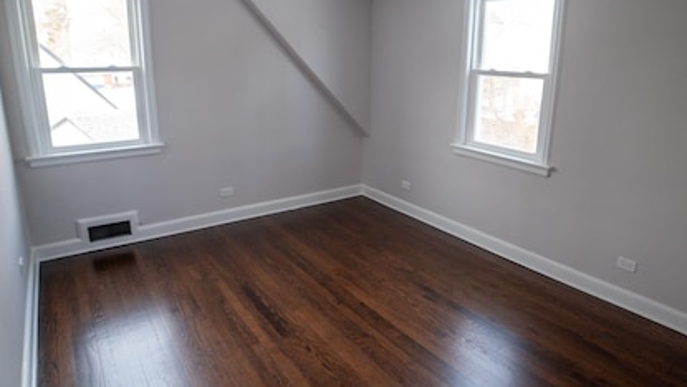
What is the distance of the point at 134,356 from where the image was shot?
104 inches

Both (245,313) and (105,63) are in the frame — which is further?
(105,63)

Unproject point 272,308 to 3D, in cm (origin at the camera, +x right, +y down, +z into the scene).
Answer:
(-45, 75, 305)

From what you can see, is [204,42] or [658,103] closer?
[658,103]

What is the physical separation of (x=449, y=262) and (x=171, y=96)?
2735mm

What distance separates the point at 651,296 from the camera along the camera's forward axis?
282cm

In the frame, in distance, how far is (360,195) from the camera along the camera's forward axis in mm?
5324

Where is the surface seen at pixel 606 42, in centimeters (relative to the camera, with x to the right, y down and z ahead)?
(174, -100, 276)

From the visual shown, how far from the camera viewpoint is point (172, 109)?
157 inches

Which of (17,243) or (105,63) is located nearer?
(17,243)

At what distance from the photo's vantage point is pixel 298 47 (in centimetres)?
429

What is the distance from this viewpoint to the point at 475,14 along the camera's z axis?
11.9 feet

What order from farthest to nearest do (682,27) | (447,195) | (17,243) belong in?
(447,195)
(17,243)
(682,27)

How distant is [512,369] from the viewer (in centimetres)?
243

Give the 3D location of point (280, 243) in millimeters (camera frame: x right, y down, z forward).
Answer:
(-529, 433, 4022)

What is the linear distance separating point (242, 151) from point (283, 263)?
1342 mm

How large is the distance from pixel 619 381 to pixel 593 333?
427 millimetres

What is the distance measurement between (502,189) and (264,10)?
8.57 ft

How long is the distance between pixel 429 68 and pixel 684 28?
212cm

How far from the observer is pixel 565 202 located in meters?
3.21

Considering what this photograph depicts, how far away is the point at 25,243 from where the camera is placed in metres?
3.35

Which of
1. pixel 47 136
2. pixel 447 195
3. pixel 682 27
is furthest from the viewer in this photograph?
pixel 447 195

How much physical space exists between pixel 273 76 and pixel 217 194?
126 cm
